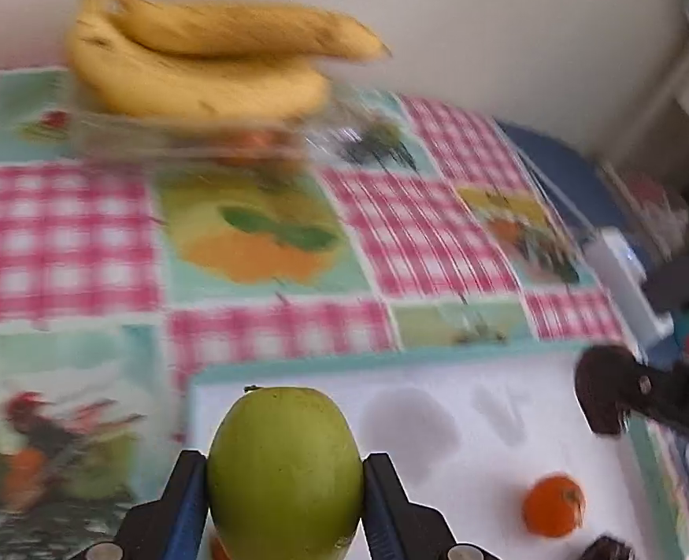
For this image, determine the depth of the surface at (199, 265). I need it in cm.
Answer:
24.2
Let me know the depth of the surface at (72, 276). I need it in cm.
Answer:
21.0
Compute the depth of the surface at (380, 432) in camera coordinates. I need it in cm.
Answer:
23.0
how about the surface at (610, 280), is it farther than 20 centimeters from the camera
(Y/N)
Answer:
Y.
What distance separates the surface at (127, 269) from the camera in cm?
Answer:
22.4
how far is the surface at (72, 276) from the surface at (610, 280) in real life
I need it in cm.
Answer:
44.0
